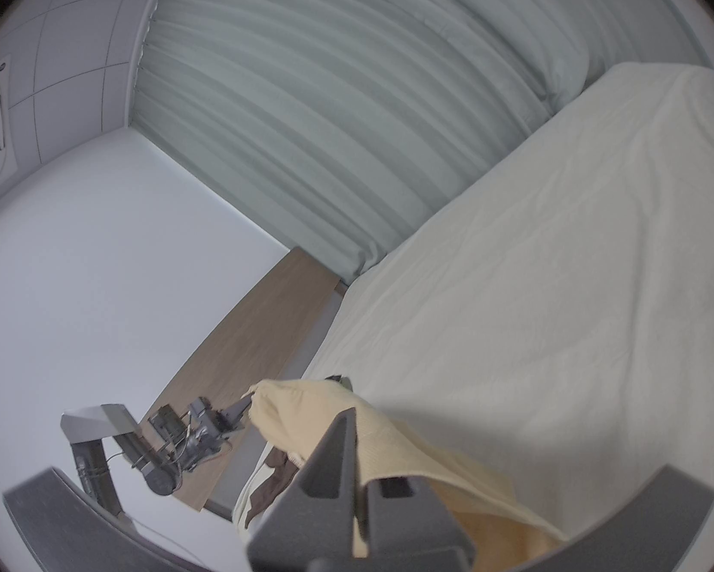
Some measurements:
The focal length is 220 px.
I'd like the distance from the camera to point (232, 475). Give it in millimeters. about 653 mm
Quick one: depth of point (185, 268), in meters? about 1.078 m
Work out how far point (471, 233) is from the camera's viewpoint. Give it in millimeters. about 616 mm
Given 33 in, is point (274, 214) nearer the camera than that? no
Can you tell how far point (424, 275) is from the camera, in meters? about 0.702 m
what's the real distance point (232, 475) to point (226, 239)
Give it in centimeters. about 130.5 cm
